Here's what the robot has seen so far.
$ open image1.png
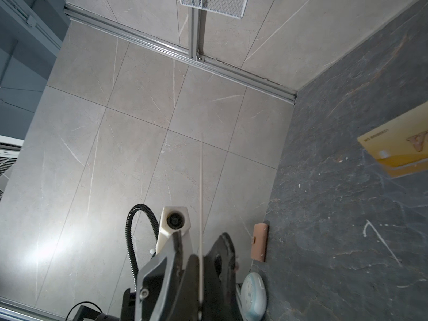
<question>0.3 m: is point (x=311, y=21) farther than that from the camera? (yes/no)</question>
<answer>Yes</answer>
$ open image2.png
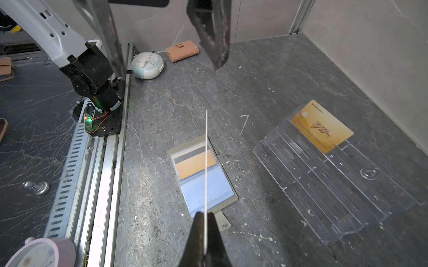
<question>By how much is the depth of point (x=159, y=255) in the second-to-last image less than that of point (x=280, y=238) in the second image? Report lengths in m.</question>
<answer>0.102</answer>
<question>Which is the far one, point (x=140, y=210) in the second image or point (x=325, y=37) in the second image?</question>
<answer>point (x=325, y=37) in the second image</answer>
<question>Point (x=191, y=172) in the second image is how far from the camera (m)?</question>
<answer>0.332</answer>
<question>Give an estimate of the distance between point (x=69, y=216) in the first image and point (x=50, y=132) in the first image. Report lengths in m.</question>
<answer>0.300</answer>
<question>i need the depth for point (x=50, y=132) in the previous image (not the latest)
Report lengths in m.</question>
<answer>0.632</answer>
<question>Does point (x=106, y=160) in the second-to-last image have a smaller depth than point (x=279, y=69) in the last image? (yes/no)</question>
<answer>No</answer>
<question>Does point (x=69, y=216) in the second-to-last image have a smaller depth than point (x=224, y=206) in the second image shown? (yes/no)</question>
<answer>No</answer>
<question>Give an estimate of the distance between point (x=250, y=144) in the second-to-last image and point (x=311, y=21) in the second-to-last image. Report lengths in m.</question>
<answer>0.384</answer>
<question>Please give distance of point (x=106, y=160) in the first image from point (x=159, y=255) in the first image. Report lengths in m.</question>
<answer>0.595</answer>
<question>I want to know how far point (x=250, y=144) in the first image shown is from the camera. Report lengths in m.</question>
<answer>0.727</answer>
